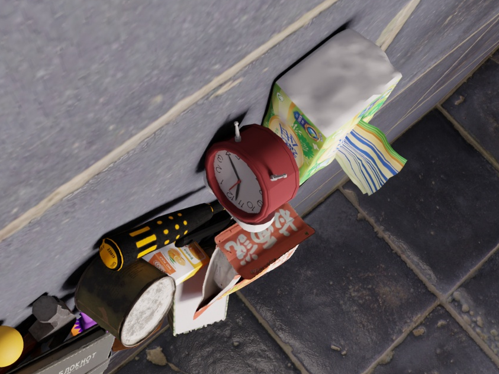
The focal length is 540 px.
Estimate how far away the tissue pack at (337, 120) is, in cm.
59.7
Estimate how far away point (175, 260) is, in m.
0.80
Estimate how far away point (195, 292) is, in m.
0.97
